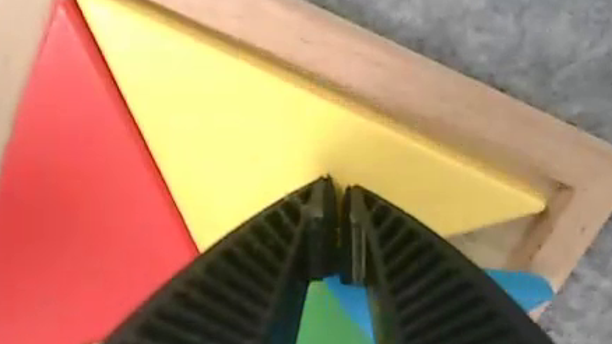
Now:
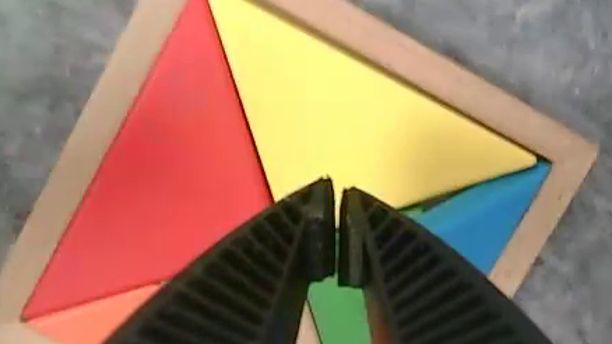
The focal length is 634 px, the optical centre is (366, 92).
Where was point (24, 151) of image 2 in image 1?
out of view
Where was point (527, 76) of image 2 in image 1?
[546, 52]
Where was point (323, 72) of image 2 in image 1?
[257, 85]
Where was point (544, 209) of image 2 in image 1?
[577, 226]
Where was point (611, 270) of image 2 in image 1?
out of view
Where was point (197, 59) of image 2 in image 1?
[85, 88]
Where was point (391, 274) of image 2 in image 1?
on the gripper
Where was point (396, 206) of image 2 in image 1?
hidden
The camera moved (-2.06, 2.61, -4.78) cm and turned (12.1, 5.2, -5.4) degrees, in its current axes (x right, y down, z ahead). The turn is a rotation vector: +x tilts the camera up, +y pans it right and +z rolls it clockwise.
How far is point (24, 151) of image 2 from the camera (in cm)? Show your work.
In image 1: out of view, so can't triangulate
Estimated depth ≈ 16.4 cm
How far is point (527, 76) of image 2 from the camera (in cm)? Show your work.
In image 1: (546, 52)
Lens distortion: small
Without the rotation = (546, 52) rotated by (-12.1, -5.2, 5.4) degrees = (483, 200)
Disparity in y = 200 − 76 = 124 px
Pixels from centre = 200 − 92 = 108 px
Depth = (focal length × move down − pixels from centre × move ahead) / disparity = (634 × 2.61 − 108 × (-4.78)) / 124 = (1654.74 − (-516.24)) / 124 = 2170.98 / 124 = 17.5 cm
